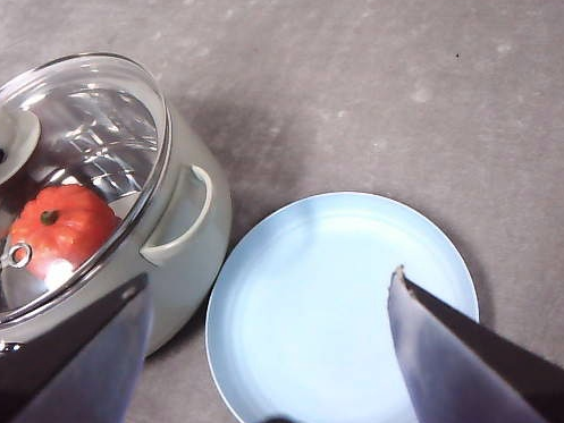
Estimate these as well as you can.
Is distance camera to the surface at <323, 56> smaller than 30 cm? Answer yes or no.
no
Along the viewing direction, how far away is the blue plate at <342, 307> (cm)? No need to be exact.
40 cm from the camera.
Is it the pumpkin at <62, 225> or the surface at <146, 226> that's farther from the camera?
The pumpkin at <62, 225> lies farther out.
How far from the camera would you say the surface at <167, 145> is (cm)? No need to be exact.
Maybe 36 cm.
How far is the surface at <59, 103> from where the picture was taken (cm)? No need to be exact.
I'd say 45 cm.
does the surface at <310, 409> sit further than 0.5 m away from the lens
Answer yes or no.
no
